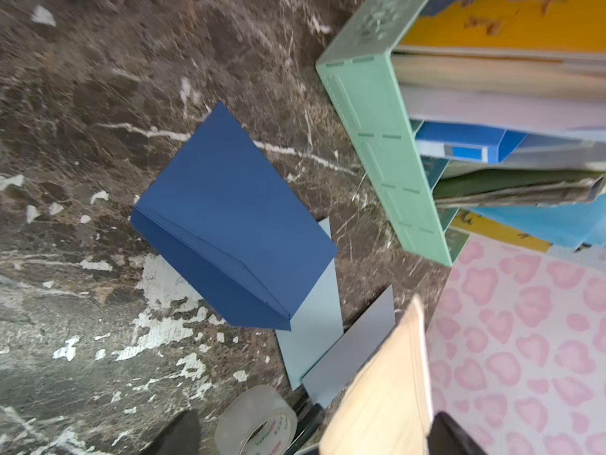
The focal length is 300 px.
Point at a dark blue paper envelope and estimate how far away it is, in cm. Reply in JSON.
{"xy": [230, 215], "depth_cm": 29.1}
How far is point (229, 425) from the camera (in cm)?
35.8
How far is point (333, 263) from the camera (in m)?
0.41
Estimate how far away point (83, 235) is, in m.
0.22
